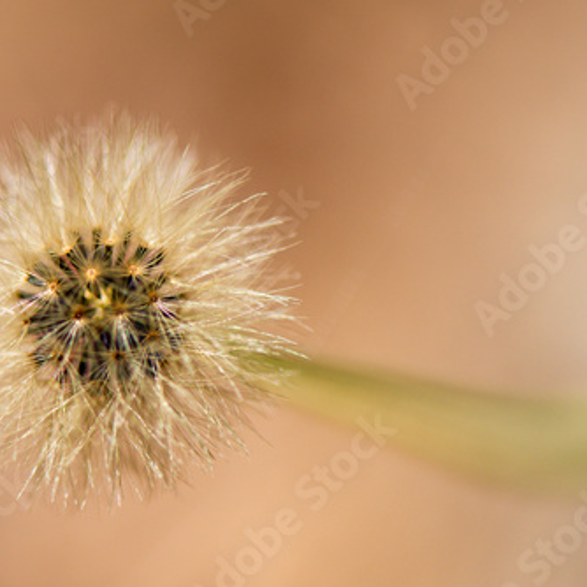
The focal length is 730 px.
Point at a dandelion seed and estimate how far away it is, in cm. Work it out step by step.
Position in the image: (99, 313)
Endpoints: (39, 489), (159, 134)
Apparent size = sqrt((159 - 39)^2 + (489 - 134)^2) = 375 px
Actual size: about 2.1 cm
Depth = focal length * actual size / apparent size = 730 * 2.1 / 375 = 4.1 cm
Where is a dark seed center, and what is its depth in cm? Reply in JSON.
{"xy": [101, 311], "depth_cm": 3.9}
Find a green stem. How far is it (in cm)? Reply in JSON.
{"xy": [464, 424], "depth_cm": 5.4}
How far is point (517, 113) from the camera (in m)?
0.053
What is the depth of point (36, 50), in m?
0.051
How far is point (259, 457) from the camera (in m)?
0.052
